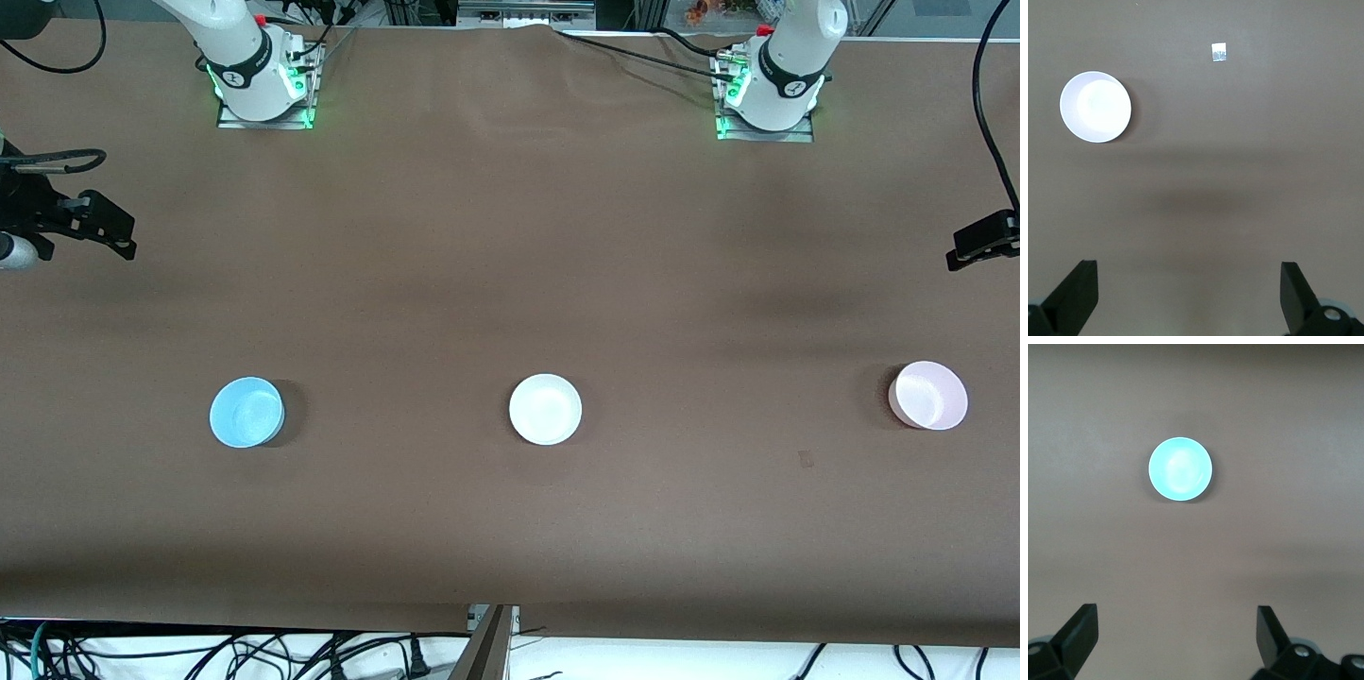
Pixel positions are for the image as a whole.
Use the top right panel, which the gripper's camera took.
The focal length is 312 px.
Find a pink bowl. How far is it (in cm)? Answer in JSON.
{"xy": [1096, 107], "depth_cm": 56.2}
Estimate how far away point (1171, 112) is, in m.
0.569
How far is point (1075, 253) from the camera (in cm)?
62.7
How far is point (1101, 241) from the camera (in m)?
0.622
